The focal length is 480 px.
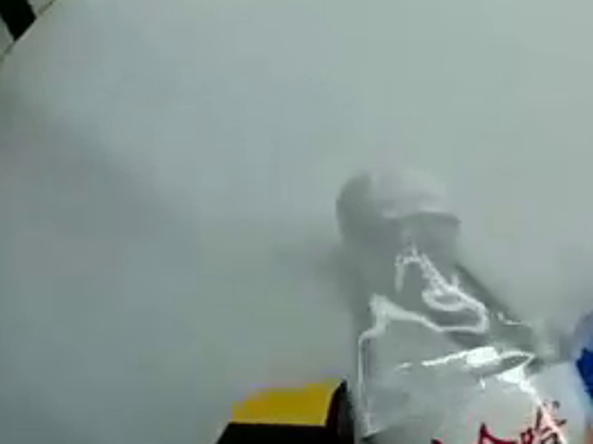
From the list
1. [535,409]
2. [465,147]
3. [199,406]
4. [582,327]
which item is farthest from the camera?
[465,147]

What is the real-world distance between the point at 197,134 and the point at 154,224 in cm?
4.2

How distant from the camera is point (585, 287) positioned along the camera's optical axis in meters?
0.144

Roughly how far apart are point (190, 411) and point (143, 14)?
19.7 centimetres

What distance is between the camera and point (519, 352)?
92 mm

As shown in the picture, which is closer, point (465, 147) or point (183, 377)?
point (183, 377)

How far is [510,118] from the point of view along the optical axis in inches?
7.10

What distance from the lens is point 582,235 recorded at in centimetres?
15.3

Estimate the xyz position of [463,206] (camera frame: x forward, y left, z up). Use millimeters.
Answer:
(166, -60, 6)

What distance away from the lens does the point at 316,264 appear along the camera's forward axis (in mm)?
165

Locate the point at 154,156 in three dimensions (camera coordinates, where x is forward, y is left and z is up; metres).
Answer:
(0.195, 0.062, 0.025)

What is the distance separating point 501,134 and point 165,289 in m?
0.144

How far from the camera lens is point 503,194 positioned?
0.542 ft

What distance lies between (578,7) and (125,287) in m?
0.260

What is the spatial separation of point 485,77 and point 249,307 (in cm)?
13.8

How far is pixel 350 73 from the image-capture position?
20.1 centimetres

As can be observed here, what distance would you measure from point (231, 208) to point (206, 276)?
1.06 inches

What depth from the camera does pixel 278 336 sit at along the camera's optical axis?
15.6cm

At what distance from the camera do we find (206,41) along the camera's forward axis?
0.222m

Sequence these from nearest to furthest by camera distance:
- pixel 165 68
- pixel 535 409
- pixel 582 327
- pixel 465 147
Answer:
pixel 535 409, pixel 582 327, pixel 465 147, pixel 165 68

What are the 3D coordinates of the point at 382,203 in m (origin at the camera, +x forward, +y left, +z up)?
(0.124, -0.023, 0.005)

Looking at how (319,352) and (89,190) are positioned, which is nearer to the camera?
(319,352)

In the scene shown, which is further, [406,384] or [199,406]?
[199,406]
